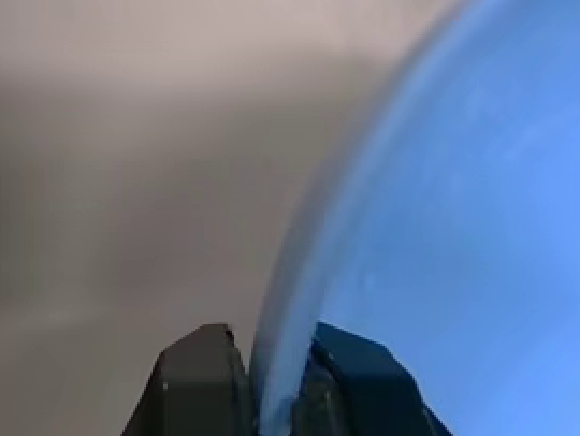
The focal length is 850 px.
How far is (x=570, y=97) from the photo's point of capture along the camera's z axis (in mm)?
116

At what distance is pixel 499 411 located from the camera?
12.7cm

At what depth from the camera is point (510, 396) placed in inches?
5.04

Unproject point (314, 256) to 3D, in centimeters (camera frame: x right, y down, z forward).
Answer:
(0.2, 0.4, 8.8)

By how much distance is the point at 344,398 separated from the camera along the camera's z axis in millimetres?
75

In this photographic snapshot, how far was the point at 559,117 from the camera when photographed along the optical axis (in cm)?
11.7

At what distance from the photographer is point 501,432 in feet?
0.419

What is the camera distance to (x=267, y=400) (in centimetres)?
7.7

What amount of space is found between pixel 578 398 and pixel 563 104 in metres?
0.046

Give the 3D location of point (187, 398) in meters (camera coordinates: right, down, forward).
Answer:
(-0.009, 0.016, 0.072)

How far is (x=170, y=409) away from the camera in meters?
0.071

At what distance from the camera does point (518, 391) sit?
0.422 ft

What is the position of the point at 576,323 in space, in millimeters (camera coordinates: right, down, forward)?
(42, 16, 131)
